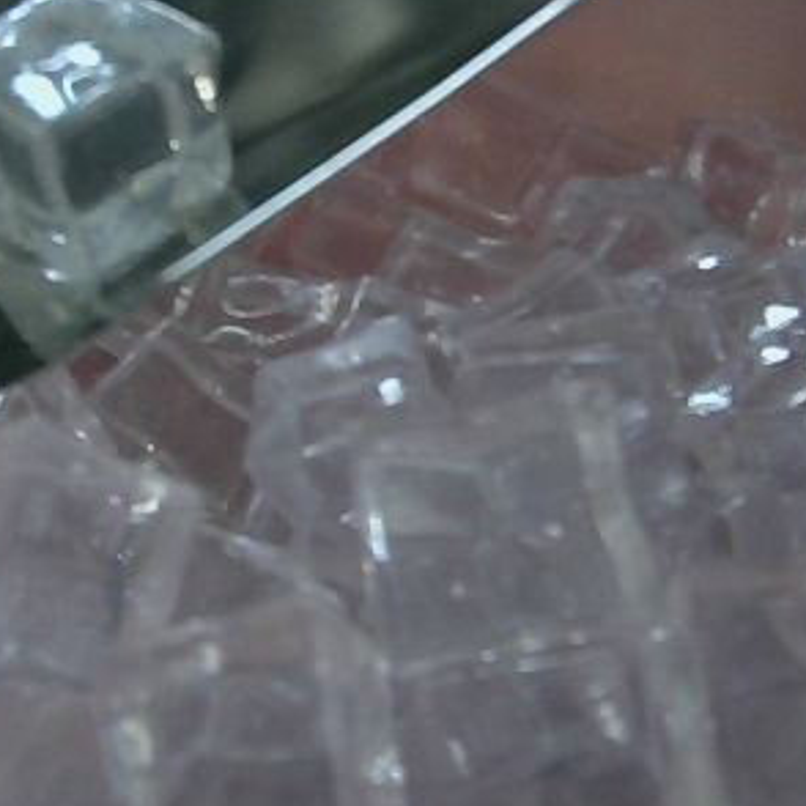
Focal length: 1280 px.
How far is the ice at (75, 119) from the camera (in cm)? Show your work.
Real size ≈ 3.1 cm
Opposite edges: (16, 5), (149, 264)
Size in pixels = √((149 − 16)² + (264 − 5)²) = 291 px
Depth = focal length × real size ÷ size in pixels = 1280 × 3.1 ÷ 291 = 13.6 cm
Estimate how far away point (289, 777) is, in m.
0.10
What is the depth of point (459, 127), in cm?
23.2
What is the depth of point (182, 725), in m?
0.11
